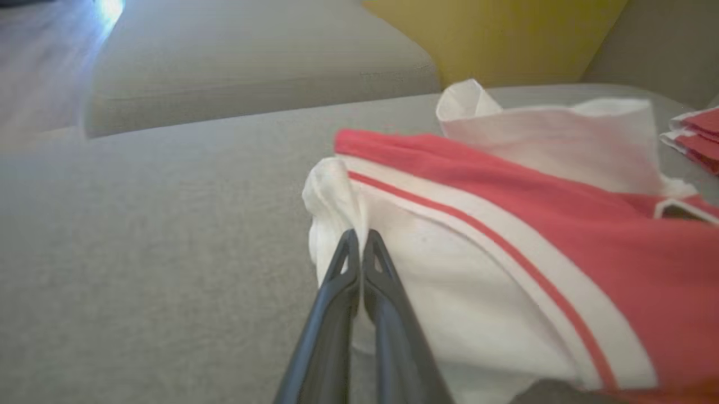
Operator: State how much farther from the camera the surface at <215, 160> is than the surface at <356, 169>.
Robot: 3.8 cm
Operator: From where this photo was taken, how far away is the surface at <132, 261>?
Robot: 12.4 cm
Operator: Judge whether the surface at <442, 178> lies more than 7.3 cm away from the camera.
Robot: yes
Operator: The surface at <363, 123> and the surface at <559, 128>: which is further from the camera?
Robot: the surface at <363, 123>
